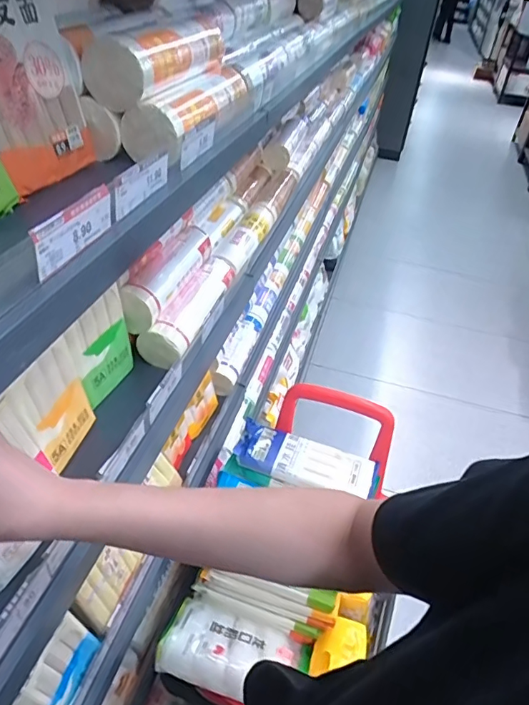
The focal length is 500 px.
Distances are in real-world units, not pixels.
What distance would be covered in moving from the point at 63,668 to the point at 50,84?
2.219 feet

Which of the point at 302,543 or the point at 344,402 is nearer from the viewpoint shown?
the point at 302,543

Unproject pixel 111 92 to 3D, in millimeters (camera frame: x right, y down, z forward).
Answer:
(-161, -273, 523)

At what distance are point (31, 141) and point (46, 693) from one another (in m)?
0.630

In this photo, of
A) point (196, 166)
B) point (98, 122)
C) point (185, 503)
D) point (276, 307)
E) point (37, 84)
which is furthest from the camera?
point (276, 307)

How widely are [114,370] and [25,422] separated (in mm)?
203

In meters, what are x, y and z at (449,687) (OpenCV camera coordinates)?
(0.087, 0.157, 0.234)

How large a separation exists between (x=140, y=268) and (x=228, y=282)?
196 millimetres

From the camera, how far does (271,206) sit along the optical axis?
111.4 cm

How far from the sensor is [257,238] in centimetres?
103.1

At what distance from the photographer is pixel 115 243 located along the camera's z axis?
45.8cm

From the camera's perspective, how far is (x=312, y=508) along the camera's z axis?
0.402m

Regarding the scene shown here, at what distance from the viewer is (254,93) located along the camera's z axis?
0.751 meters

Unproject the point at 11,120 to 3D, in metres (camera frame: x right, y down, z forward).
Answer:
(-0.228, -0.209, 0.449)

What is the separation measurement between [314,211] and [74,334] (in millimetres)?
1524

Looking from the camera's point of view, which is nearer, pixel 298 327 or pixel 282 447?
pixel 282 447

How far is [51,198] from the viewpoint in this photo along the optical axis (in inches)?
20.32

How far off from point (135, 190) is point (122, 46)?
0.503ft

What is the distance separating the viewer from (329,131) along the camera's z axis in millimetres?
1694

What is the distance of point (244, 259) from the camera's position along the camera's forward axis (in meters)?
0.958

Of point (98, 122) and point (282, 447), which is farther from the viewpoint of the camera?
point (282, 447)

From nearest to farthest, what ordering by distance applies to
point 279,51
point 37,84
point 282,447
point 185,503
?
point 185,503 → point 37,84 → point 279,51 → point 282,447

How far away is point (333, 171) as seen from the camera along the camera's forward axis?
7.880 feet
